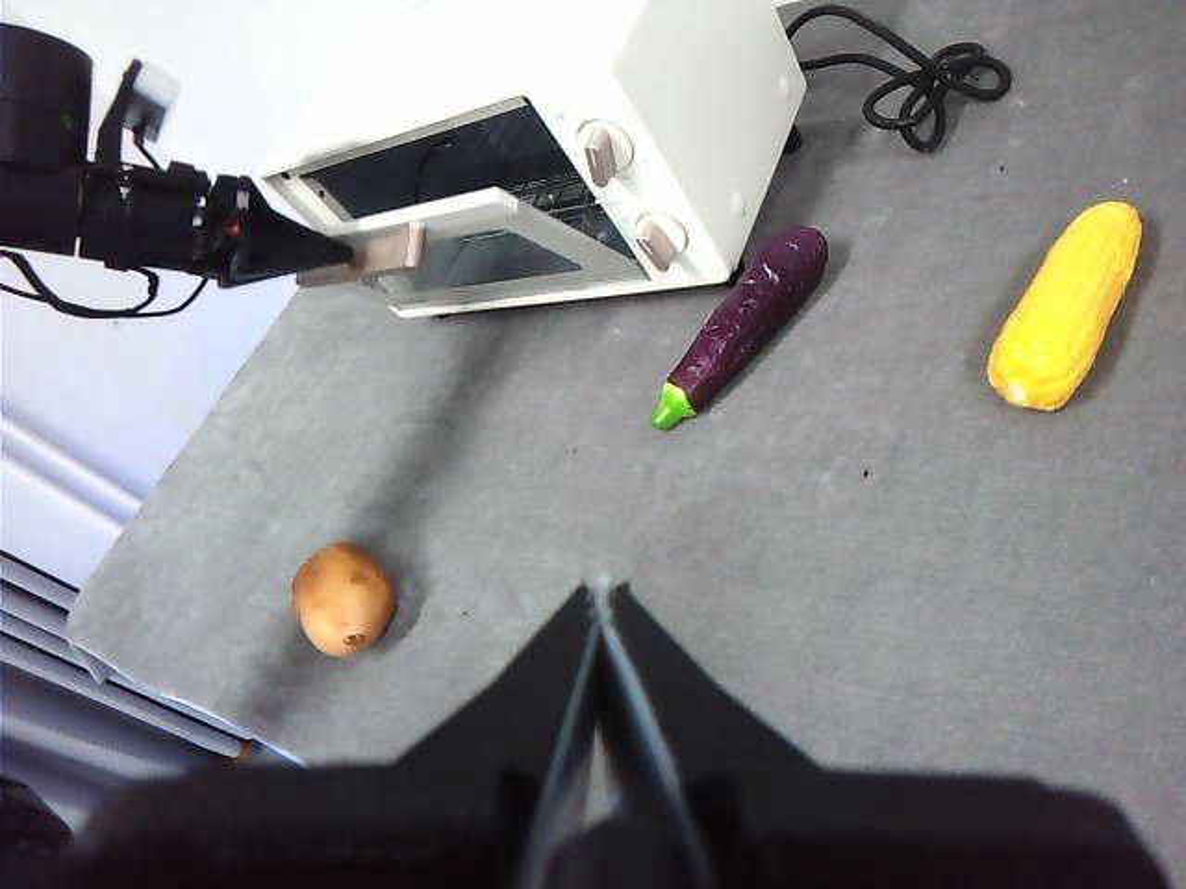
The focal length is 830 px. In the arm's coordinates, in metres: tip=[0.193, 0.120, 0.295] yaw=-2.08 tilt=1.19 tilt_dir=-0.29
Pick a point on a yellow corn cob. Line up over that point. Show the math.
Yellow corn cob: at (1047, 343)
Spot straight below the gripper: below the image
Offset right in the image: about 0.122 m
Offset up in the image: about 0.243 m
Image right, in the arm's axes = (cos(yaw), sin(yaw)) = (cos(-2.08), sin(-2.08)) = (-0.487, -0.873)
Image up, in the arm's axes = (-sin(yaw), cos(yaw)) = (0.873, -0.487)
Move = offset right * image right + offset up * image up = 0.122 * (-0.487, -0.873) + 0.243 * (0.873, -0.487) = (0.153, -0.225) m
New position = tip + move = (0.193, 0.120) + (0.153, -0.225) = (0.346, -0.105) m
Distance to move = sqrt(0.153^2 + (-0.225)^2) = 0.272 m
Lined up before moving (within 0.02 m)? 0.272 >= 0.02, so no
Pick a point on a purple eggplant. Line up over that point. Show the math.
Purple eggplant: at (784, 273)
Spot straight below the gripper: below the image
Offset right in the image: about 0.008 m
Offset up in the image: about 0.380 m
Image right, in the arm's axes = (cos(yaw), sin(yaw)) = (cos(-2.08), sin(-2.08)) = (-0.487, -0.873)
Image up, in the arm's axes = (-sin(yaw), cos(yaw)) = (0.873, -0.487)
Move = offset right * image right + offset up * image up = 0.008 * (-0.487, -0.873) + 0.380 * (0.873, -0.487) = (0.328, -0.192) m
New position = tip + move = (0.193, 0.120) + (0.328, -0.192) = (0.521, -0.072) m
Distance to move = sqrt(0.328^2 + (-0.192)^2) = 0.380 m
Lined up before moving (within 0.02 m)? 0.380 >= 0.02, so no
